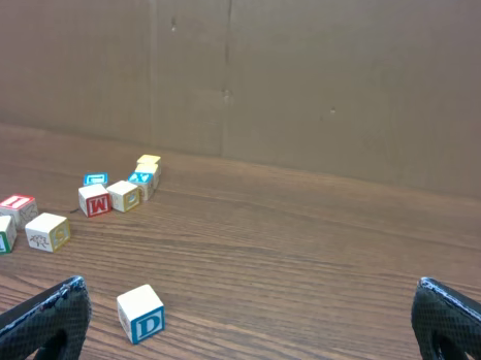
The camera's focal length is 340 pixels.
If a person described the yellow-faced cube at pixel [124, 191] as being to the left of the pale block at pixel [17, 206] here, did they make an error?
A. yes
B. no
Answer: A
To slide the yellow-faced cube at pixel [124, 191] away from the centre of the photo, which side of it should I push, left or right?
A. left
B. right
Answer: B
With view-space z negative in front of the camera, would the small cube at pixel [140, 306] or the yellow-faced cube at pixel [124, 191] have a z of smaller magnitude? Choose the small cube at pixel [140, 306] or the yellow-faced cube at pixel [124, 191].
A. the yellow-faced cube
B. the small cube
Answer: B
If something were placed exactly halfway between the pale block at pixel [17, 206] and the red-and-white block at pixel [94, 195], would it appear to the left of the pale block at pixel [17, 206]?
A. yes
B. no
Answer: B
